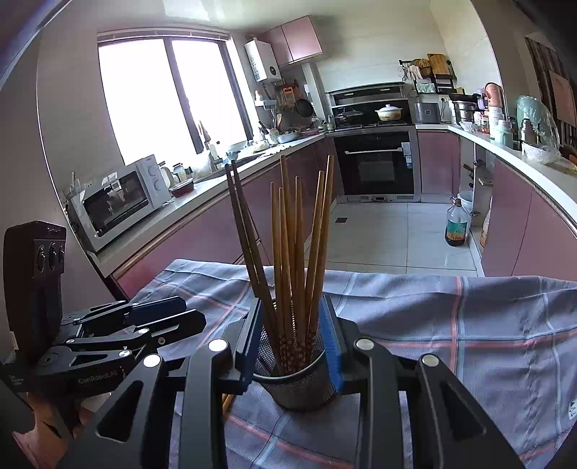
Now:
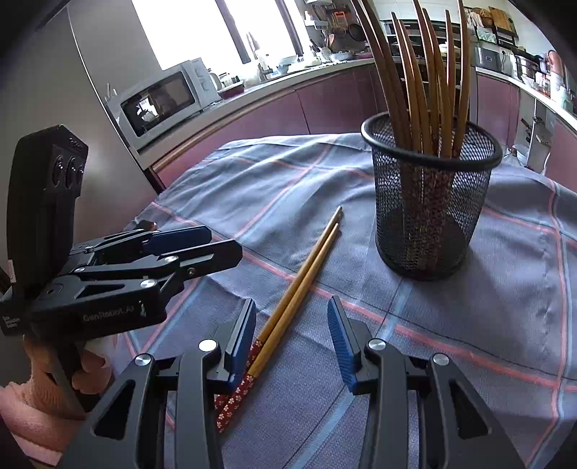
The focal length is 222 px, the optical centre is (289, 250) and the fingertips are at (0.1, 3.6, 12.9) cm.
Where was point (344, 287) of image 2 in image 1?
[245, 416]
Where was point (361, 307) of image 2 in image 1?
[255, 429]
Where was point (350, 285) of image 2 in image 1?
[249, 415]
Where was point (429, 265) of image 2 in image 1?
[297, 406]
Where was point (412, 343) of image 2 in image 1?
[287, 453]
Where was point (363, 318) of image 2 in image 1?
[256, 437]
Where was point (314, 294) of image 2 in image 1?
[227, 419]
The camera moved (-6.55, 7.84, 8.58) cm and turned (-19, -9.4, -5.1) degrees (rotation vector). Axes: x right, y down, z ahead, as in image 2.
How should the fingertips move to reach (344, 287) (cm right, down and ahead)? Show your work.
Same point in image 1: (245, 416)
Lens distortion: too large to triangulate
Depth ≈ 15.8 cm
Right of the camera = (x − centre x) × depth ÷ focal length = (344 − 289) × 15.8 ÷ 222 = 3.9 cm
Down from the camera = (y − centre y) × depth ÷ focal length = (287 − 250) × 15.8 ÷ 222 = 2.6 cm
From the fingertips = (right, down, depth) − fingertips = (3.9, 2.6, 15.8) − (0.1, 3.6, 12.9) = (3.8, -1.0, 2.9) cm
If I closed now, would that point be between the fingertips? no
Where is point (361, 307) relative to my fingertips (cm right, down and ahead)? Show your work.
Same point in image 1: (255, 429)
Lens distortion: too large to triangulate
Depth ≈ 14.4 cm
Right of the camera ≈ 5.0 cm
Down from the camera ≈ 3.9 cm
From the fingertips = (right, down, depth) − fingertips = (5.0, 3.9, 14.4) − (0.1, 3.6, 12.9) = (4.9, 0.3, 1.5) cm
If I closed now, would that point be between the fingertips? maybe
